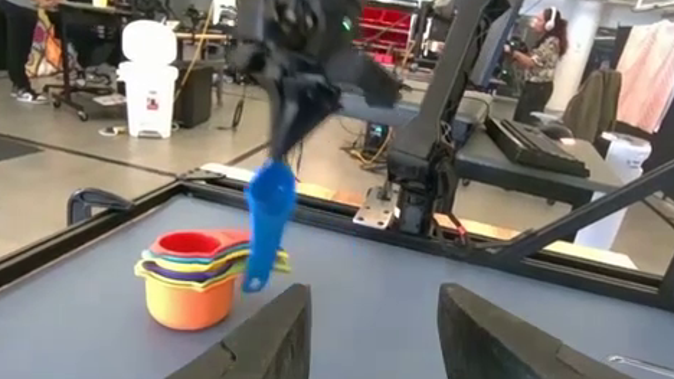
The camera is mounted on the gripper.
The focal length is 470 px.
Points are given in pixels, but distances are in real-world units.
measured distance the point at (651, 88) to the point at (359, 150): 255 cm.
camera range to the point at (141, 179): 316 cm.
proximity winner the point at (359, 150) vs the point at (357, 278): The point at (357, 278).
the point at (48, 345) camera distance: 38 cm.
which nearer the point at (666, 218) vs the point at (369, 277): The point at (369, 277).
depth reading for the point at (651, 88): 404 cm.
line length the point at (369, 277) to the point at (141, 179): 293 cm.
